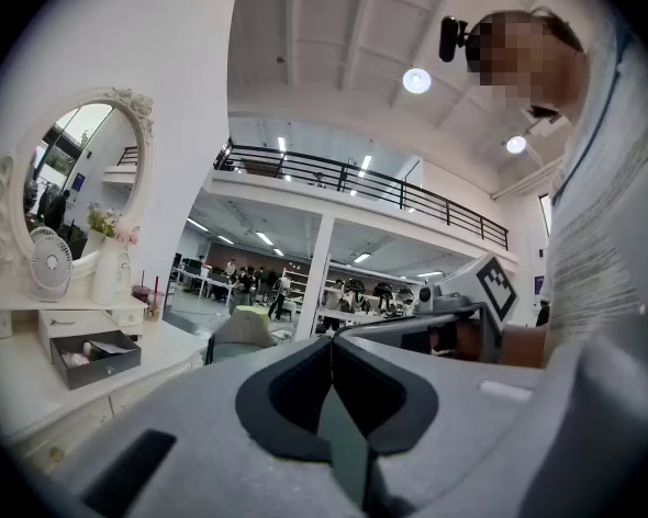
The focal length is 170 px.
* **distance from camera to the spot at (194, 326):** 260 cm
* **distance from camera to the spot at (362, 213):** 284 cm
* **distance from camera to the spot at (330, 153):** 401 cm
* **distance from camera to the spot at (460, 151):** 332 cm
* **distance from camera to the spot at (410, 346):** 11 cm
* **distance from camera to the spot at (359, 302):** 267 cm
